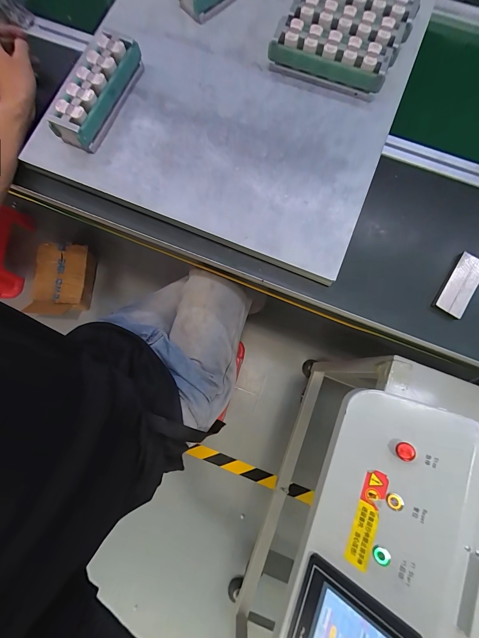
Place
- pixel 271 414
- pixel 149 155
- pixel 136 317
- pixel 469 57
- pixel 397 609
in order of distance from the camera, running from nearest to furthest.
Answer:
1. pixel 397 609
2. pixel 149 155
3. pixel 136 317
4. pixel 469 57
5. pixel 271 414

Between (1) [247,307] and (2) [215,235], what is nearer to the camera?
(2) [215,235]

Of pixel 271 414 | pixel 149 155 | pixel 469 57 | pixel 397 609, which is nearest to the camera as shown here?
pixel 397 609

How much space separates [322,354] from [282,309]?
253mm

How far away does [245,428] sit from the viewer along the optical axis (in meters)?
1.095

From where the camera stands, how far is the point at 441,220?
0.473 metres

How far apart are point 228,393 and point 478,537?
0.423m

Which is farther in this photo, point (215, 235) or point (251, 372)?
point (251, 372)

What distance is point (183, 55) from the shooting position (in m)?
0.489

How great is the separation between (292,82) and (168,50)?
0.239 metres

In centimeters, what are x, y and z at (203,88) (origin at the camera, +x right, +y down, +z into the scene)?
(-6.2, -40.1, 46.8)

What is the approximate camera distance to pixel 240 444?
1.080 meters

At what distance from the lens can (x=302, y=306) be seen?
519 millimetres

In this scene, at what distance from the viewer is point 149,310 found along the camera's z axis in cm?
57.0

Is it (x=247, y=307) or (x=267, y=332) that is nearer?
(x=247, y=307)

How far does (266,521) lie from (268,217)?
1051 mm

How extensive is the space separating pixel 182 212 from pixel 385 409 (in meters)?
0.450

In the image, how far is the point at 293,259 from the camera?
415 mm

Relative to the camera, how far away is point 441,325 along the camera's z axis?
1.407 feet

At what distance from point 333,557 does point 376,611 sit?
0.067m

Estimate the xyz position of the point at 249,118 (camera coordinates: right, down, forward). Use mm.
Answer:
(18, -347, 465)

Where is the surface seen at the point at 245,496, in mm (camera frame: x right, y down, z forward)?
(25, 682, 1033)

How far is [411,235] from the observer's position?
1.537ft
